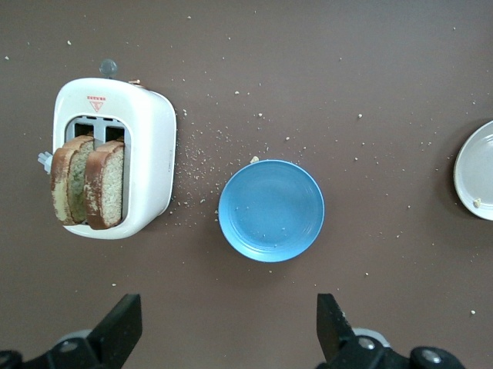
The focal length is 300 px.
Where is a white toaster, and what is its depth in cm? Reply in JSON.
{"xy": [150, 147], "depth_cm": 41.2}
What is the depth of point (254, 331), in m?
0.623
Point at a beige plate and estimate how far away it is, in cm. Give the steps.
Position in the image: (477, 173)
Edge pixels: (472, 133), (472, 213)
Size in the image = 213 − 133 = 80 px
True size ≈ 15.1 cm
Distance = focal length × true size / size in the image = 300 × 15.1 / 80 = 56.6 cm
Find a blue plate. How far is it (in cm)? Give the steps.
Position in the image: (271, 210)
Edge pixels: (218, 211), (324, 211)
Size in the image = 324 − 218 = 106 px
True size ≈ 19.7 cm
Distance = focal length × true size / size in the image = 300 × 19.7 / 106 = 55.8 cm
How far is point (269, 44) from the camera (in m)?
0.523
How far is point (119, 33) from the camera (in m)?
0.517
